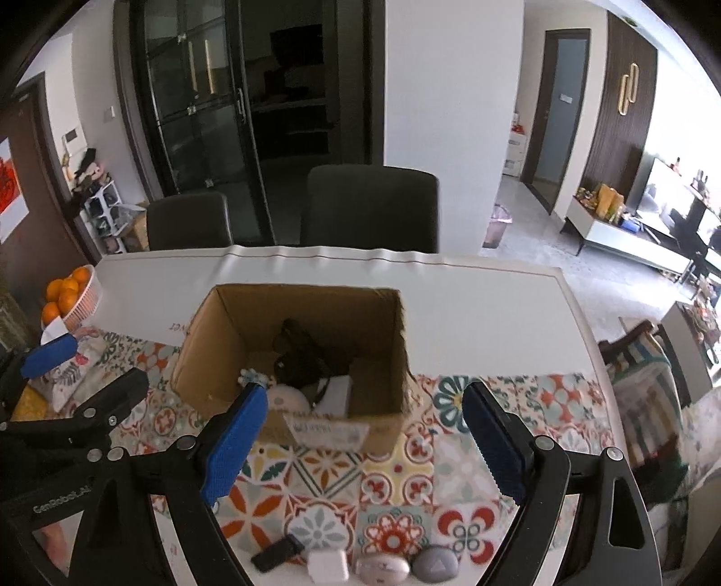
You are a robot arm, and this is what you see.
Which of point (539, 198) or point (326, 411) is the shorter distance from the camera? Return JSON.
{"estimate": "point (326, 411)"}

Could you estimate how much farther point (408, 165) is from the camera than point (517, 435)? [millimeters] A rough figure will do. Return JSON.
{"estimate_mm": 1146}

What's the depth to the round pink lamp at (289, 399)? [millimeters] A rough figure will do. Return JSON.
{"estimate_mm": 337}

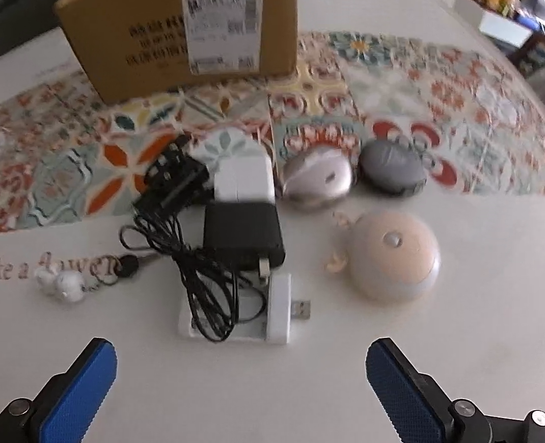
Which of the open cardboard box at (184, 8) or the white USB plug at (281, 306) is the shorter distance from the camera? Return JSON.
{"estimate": "white USB plug"}

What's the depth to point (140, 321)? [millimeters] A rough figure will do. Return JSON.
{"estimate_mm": 210}

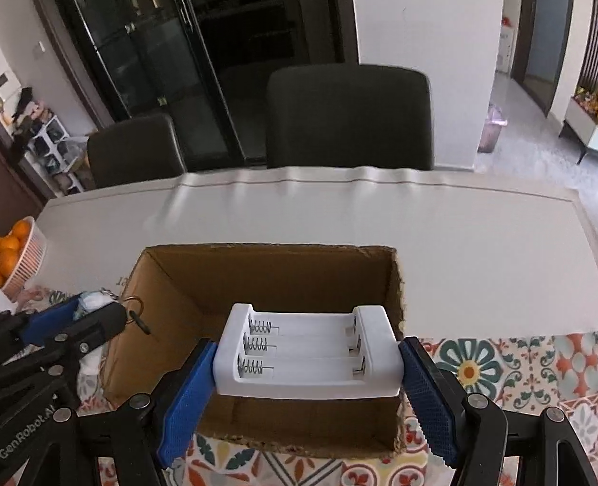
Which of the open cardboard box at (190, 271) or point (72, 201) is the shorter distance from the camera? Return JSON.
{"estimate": "open cardboard box at (190, 271)"}

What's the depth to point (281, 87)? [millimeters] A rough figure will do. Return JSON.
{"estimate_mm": 602}

